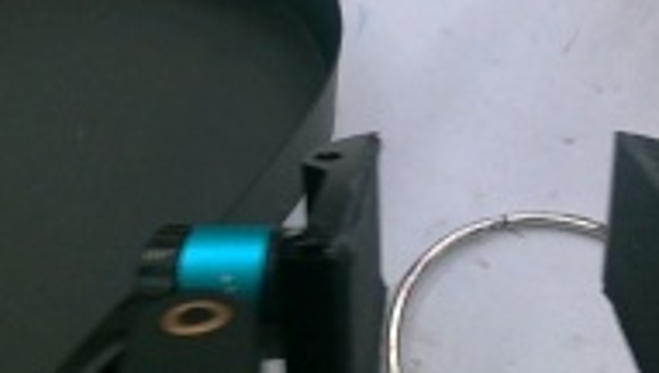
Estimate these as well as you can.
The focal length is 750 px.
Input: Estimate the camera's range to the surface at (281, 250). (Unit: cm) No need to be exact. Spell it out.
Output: eight centimetres
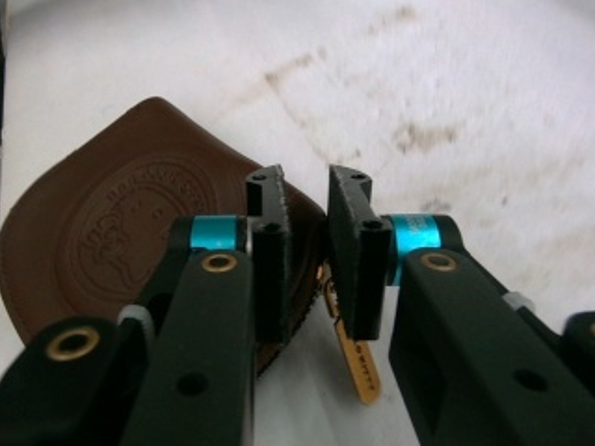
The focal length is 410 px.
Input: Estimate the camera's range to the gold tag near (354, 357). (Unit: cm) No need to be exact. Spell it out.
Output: eleven centimetres
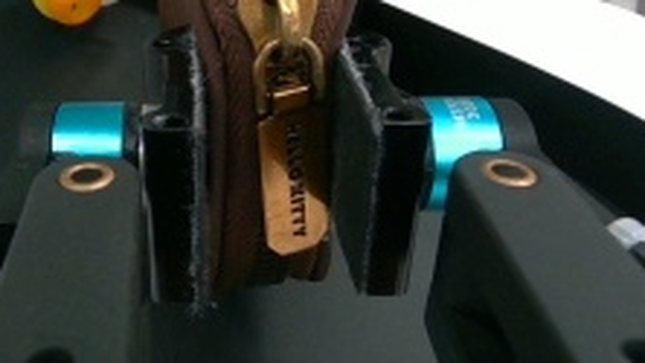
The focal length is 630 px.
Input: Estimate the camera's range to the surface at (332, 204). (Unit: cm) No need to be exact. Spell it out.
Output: eleven centimetres
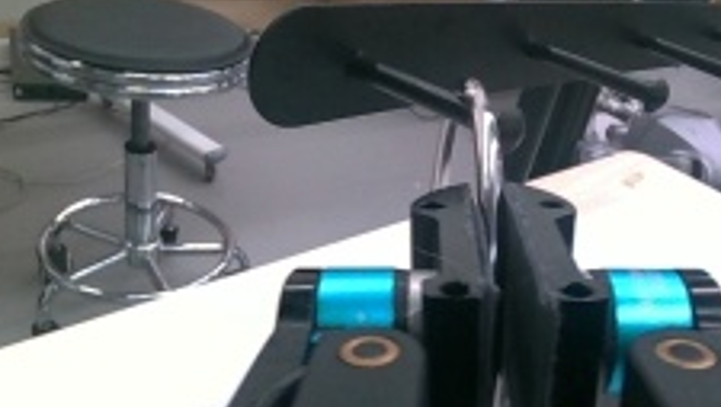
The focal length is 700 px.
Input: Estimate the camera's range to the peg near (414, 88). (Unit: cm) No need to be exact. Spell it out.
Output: fourteen centimetres
